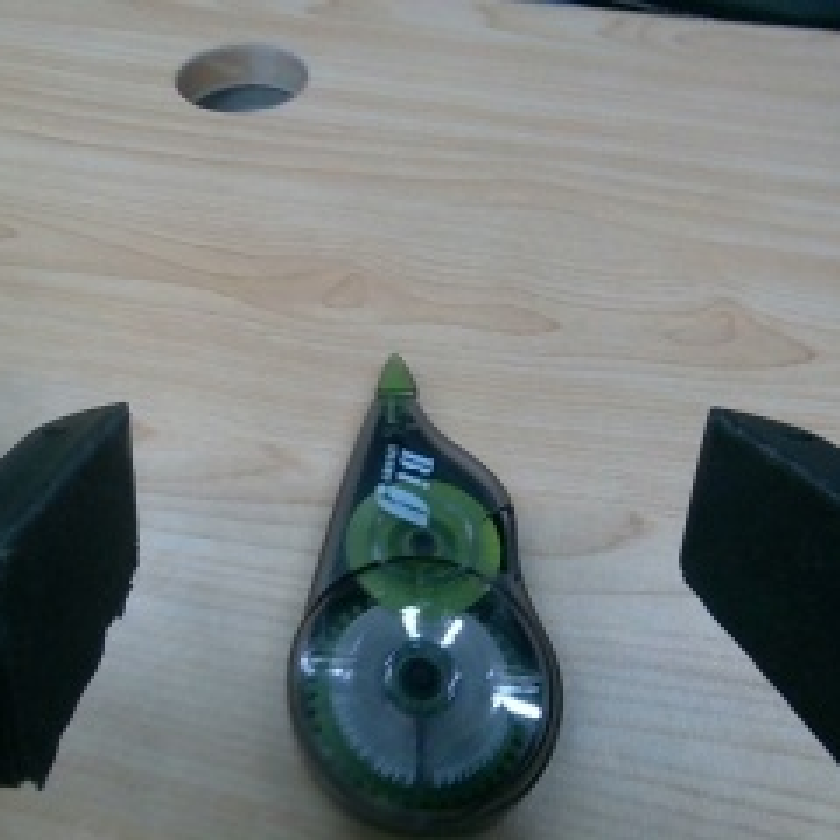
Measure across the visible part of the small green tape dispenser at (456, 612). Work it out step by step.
True size ≈ 4.5 cm
Endpoints: (320, 570), (547, 640)
Size in the image = √((547 - 320)² + (640 - 570)²) = 238 px
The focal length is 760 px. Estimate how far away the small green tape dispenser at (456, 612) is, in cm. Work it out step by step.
Distance = focal length · true size / size in the image = 760 · 4.5 / 238 = 14.4 cm
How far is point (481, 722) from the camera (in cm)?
13.0
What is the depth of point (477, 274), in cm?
22.0
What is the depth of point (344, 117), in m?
0.270
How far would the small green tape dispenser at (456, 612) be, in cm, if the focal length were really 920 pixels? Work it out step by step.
Distance = focal length · true size / size in the image = 920 · 4.5 / 238 = 17.4 cm
